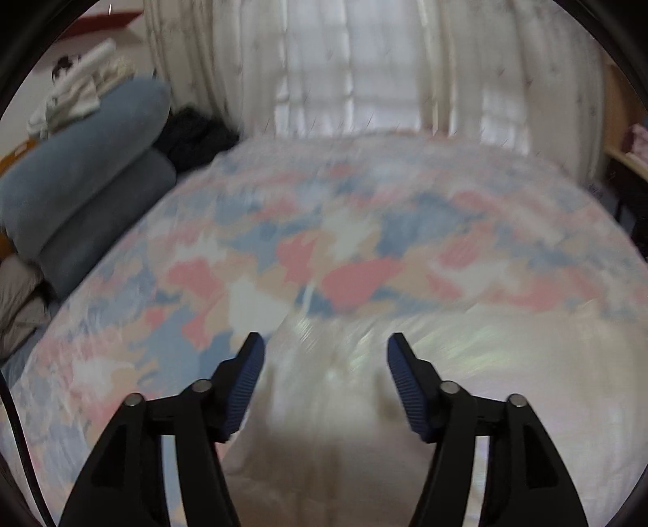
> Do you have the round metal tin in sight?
No
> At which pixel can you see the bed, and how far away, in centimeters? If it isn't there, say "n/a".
(365, 243), 35.9 cm
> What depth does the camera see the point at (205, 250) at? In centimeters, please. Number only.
40.0
